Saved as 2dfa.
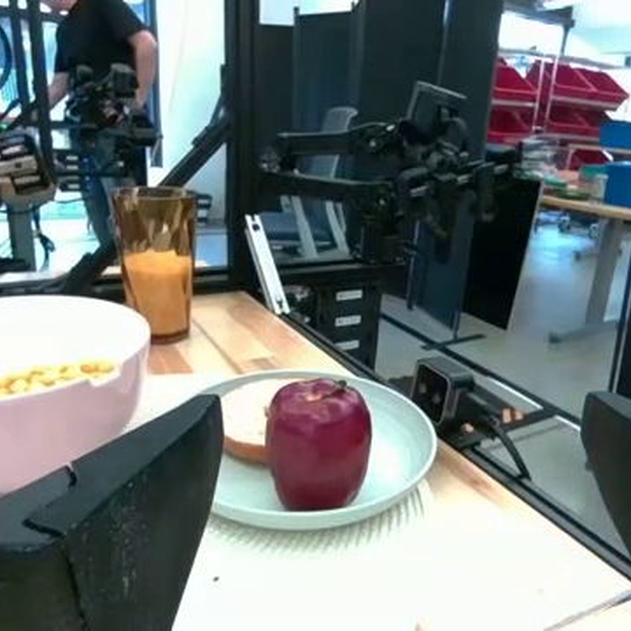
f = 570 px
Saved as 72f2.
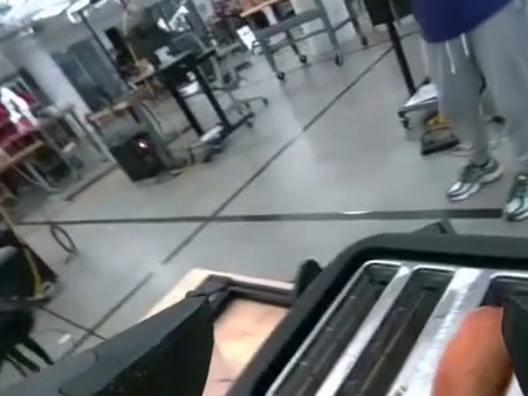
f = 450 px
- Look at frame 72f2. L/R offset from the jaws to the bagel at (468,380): 0.066 metres to the right
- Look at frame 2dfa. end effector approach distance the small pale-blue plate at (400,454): 0.265 metres
